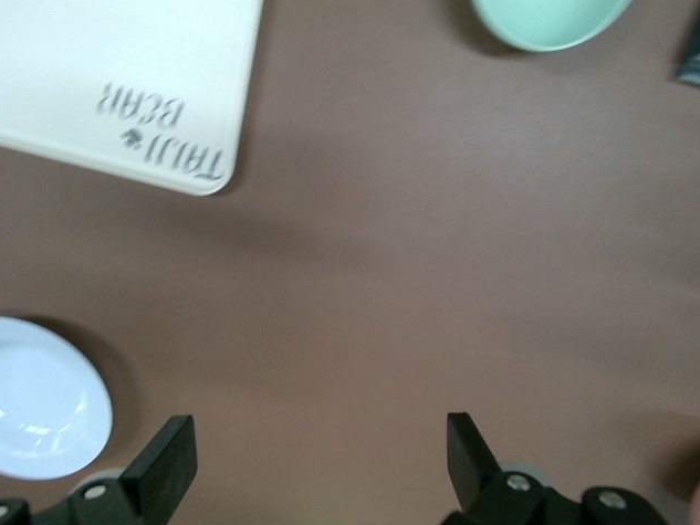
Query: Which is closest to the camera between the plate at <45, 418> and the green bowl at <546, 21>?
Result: the green bowl
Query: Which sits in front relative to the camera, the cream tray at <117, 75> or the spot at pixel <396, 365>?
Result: the cream tray at <117, 75>
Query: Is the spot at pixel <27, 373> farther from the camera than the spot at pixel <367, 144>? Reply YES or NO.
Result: YES
